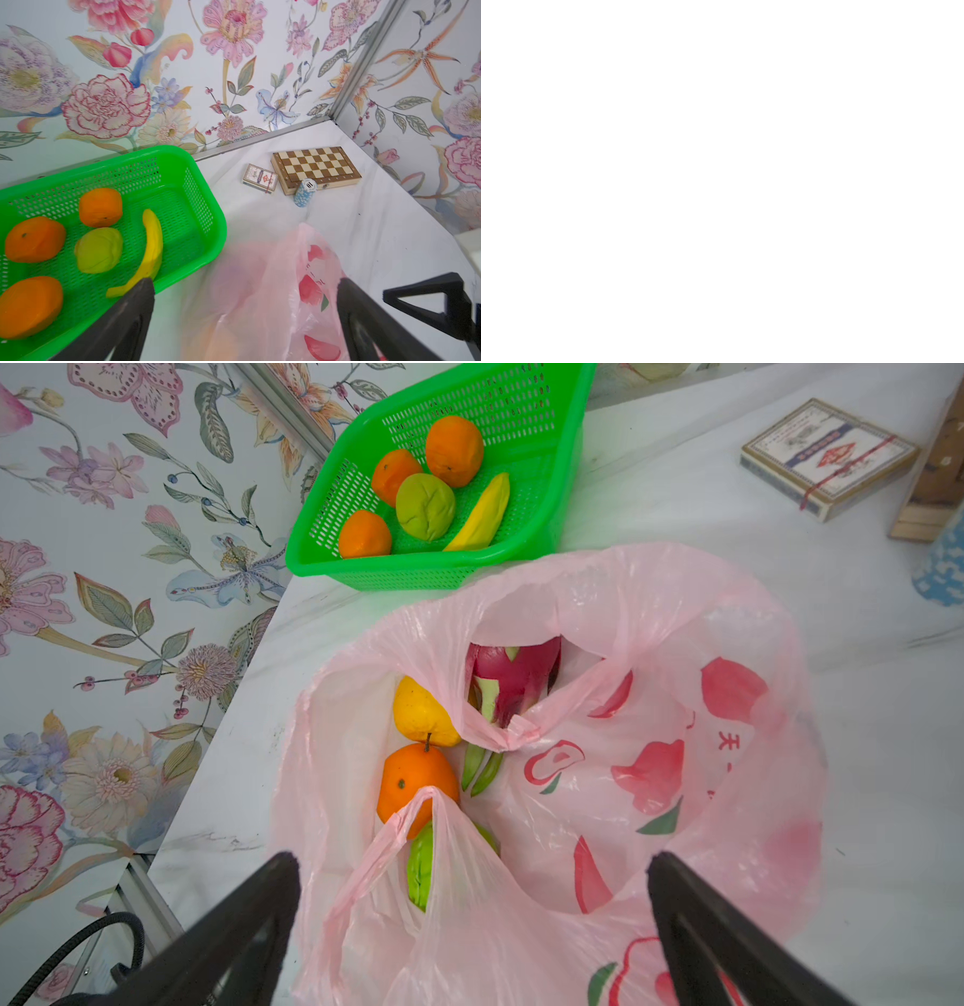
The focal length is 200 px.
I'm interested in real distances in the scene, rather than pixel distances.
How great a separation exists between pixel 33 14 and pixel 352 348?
47.2 centimetres

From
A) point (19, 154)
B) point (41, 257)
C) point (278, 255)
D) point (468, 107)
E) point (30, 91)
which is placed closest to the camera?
point (278, 255)

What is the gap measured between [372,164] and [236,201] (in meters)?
0.49

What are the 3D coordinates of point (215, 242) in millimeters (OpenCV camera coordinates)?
(-43, 100, 352)

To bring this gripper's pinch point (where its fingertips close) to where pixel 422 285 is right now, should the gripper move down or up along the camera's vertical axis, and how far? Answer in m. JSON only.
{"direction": "down", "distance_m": 0.064}

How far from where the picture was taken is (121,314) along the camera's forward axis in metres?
0.07

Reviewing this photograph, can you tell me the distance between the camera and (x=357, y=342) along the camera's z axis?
8.1 centimetres

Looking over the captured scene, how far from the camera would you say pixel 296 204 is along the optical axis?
53.0cm

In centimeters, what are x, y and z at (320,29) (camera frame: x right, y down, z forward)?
(21.2, -37.3, 52.0)

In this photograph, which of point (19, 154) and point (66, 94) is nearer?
point (66, 94)

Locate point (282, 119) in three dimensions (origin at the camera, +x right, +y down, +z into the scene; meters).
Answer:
(0.153, -0.206, 0.720)

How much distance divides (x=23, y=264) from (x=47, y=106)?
0.27 meters

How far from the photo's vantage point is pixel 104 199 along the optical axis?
393mm

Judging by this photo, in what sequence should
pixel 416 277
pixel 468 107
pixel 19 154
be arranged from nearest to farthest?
pixel 19 154, pixel 416 277, pixel 468 107

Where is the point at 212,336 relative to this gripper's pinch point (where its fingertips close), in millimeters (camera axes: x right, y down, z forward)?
(-36, 130, 158)

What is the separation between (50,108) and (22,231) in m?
0.20

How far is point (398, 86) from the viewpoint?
0.61 meters

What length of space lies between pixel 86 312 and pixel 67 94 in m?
0.35

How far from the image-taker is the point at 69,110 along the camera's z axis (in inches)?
14.95

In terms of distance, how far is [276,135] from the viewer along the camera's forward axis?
27.39 inches

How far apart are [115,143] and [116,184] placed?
9.6cm

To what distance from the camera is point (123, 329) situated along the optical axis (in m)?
0.07

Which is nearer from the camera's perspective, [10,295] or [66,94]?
[10,295]

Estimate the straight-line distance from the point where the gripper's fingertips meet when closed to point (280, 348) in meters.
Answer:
0.16

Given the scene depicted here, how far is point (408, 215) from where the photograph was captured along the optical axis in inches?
22.19

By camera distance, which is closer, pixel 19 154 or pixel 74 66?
pixel 74 66

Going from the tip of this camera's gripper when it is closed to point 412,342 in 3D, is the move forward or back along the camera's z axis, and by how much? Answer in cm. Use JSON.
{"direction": "back", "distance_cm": 3.6}
